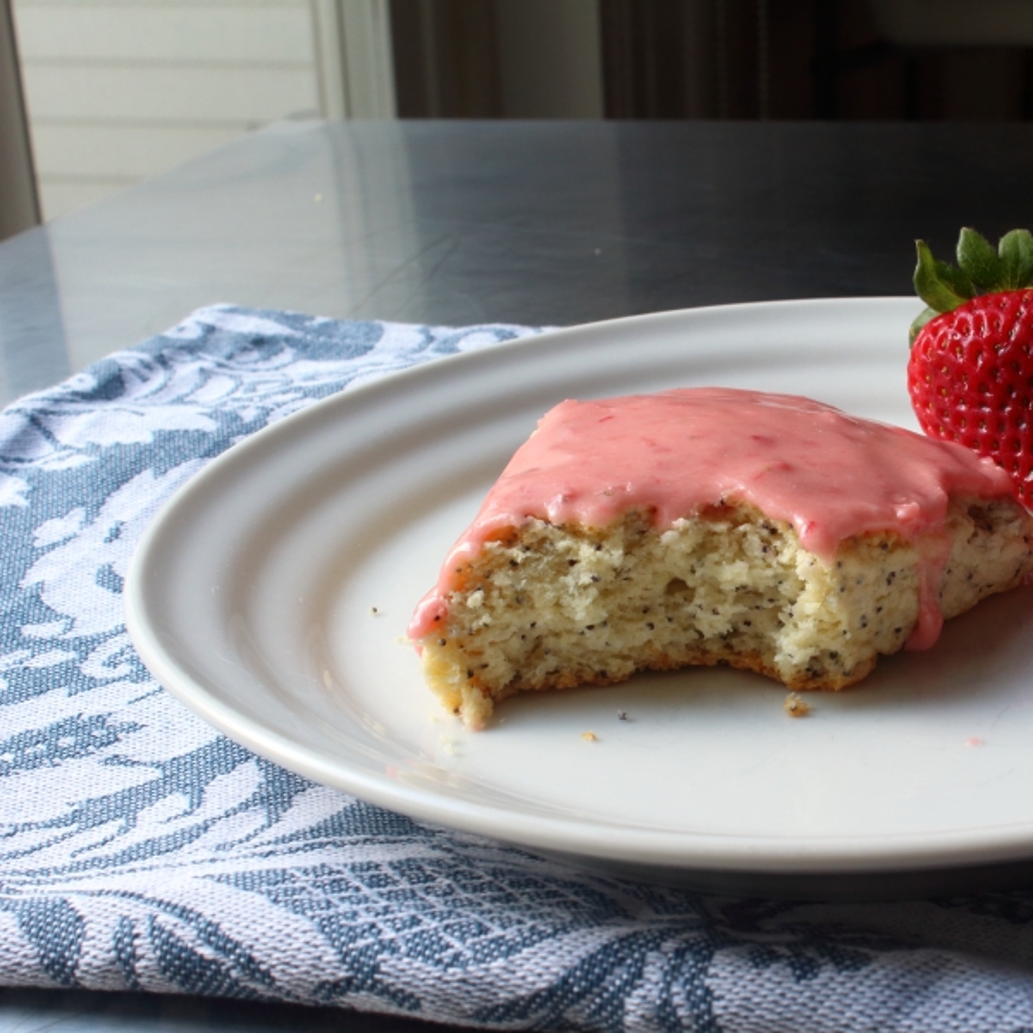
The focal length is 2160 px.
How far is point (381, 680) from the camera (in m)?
0.344
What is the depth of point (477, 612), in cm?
33.6
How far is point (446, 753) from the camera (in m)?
0.322
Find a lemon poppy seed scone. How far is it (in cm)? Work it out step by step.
Pixel: (715, 548)
Opposite edges: (420, 605), (1020, 507)
Span in the image = √((1020 − 420)² + (605 − 507)²) = 608 px
True span ≈ 9.5 cm
Distance from the camera = focal length × true span ÷ span in the image = 2160 × 9.5 ÷ 608 = 33.8 cm
